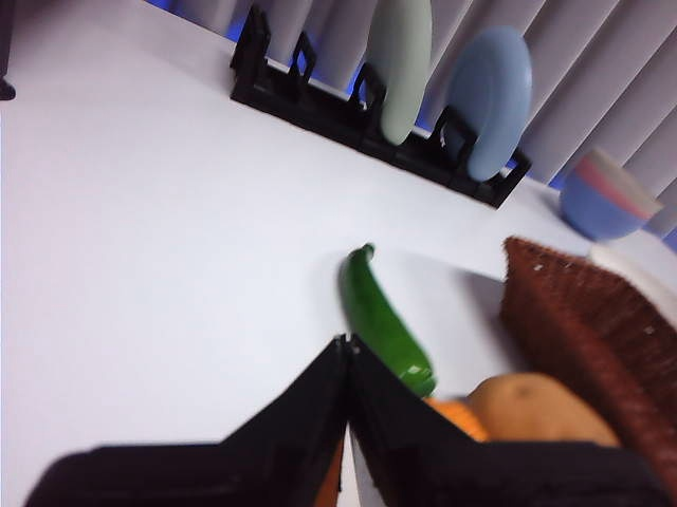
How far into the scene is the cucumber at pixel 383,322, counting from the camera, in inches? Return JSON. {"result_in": 11.8}
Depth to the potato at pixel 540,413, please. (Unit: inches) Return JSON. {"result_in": 10.4}
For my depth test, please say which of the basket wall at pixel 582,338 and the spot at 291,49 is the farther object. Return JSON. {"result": "spot at 291,49"}
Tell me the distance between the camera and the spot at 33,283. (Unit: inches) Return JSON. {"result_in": 9.5}
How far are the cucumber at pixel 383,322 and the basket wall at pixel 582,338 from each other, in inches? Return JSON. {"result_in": 5.7}
